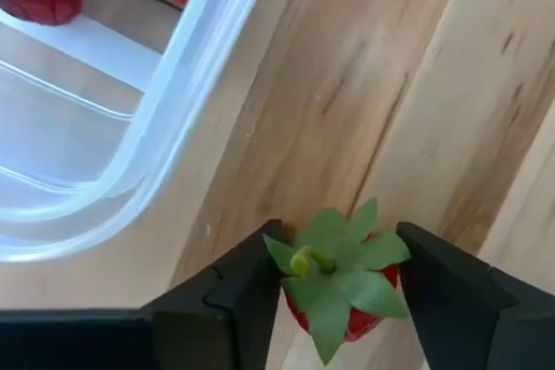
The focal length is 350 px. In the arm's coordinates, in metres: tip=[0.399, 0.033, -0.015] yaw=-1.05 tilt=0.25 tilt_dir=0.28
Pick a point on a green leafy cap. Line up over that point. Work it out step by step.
Green leafy cap: pixel (339, 273)
Where the gripper would land: (347, 241)
Gap right in the image ≈ -0.005 m
Gap up in the image ≈ -0.001 m
Image right, in the arm's axes = (cos(yaw), sin(yaw)) = (cos(-1.05), sin(-1.05)) = (0.498, -0.867)
Image up, in the arm's axes = (-sin(yaw), cos(yaw)) = (0.867, 0.498)
Move = gap right × image right + gap up × image up = -0.005 × (0.498, -0.867) + (-0.001) × (0.867, 0.498) = (-0.003, 0.004) m
Target = tip + move = (0.399, 0.033) + (-0.003, 0.004) = (0.396, 0.037) m
Distance to move = √((-0.003)² + 0.004²) = 0.005 m
Lined up before moving (within 0.02 m)? 0.005 < 0.02, so yes
